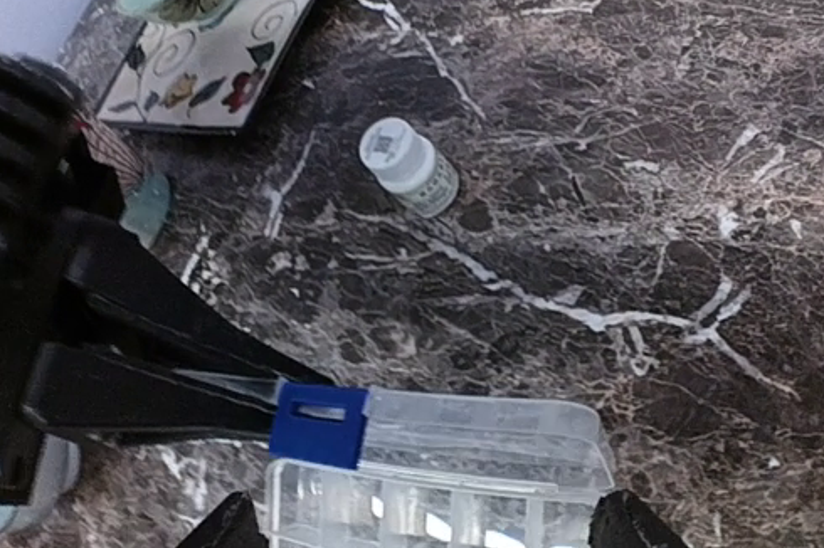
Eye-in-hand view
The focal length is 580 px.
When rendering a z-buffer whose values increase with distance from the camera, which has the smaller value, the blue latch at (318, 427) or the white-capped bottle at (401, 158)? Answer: the blue latch
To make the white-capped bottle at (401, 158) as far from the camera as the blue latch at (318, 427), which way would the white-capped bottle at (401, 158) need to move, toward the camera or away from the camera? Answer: toward the camera
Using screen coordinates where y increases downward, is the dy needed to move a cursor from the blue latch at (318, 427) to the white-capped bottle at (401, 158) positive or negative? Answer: negative
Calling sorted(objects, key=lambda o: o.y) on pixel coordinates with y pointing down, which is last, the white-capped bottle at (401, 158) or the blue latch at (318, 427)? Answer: the blue latch
